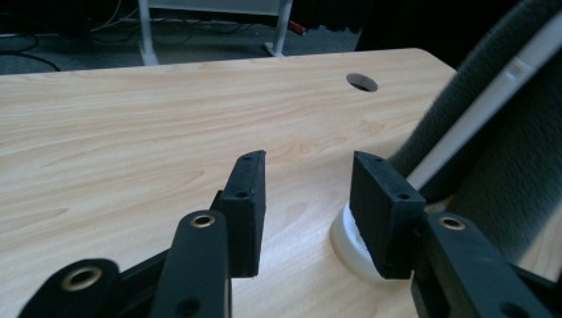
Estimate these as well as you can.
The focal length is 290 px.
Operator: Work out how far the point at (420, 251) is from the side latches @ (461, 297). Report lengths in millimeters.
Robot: I don't see the side latches anywhere in the frame.
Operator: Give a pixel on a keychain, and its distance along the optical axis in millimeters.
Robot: I don't see the keychain anywhere in the frame.
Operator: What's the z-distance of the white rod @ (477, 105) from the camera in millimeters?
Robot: approx. 116 millimeters
